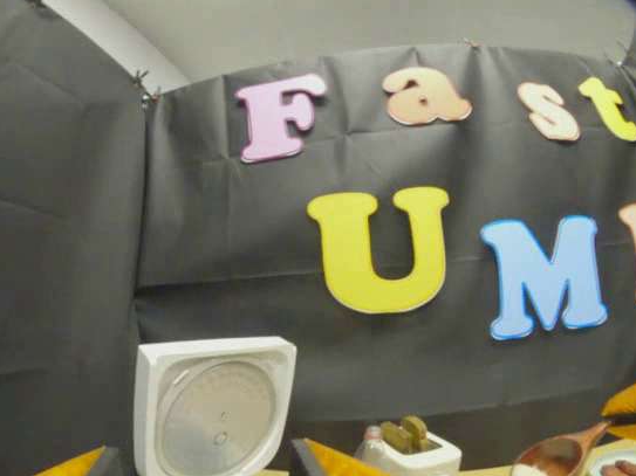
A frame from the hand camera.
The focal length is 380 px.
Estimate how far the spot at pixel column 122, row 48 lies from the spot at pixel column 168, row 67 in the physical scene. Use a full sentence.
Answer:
distance from the spot at pixel column 168, row 67 to the spot at pixel column 122, row 48 is roughly 0.68 metres
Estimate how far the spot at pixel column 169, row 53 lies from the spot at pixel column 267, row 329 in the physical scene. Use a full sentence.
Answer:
distance from the spot at pixel column 267, row 329 to the spot at pixel column 169, row 53 is roughly 3.15 metres
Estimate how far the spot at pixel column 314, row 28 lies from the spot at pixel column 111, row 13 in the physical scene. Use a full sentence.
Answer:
distance from the spot at pixel column 111, row 13 to the spot at pixel column 314, row 28 is roughly 1.61 metres
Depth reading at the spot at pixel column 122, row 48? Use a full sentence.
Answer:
The distance from the camera to the spot at pixel column 122, row 48 is 2.27 metres.
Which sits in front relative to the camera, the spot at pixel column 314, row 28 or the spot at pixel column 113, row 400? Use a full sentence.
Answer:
Of the spot at pixel column 314, row 28 and the spot at pixel column 113, row 400, the one in front from the camera's view is the spot at pixel column 113, row 400.
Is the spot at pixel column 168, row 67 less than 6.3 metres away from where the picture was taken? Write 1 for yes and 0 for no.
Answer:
1
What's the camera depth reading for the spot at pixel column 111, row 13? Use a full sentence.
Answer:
The spot at pixel column 111, row 13 appears at a camera distance of 2.19 metres.
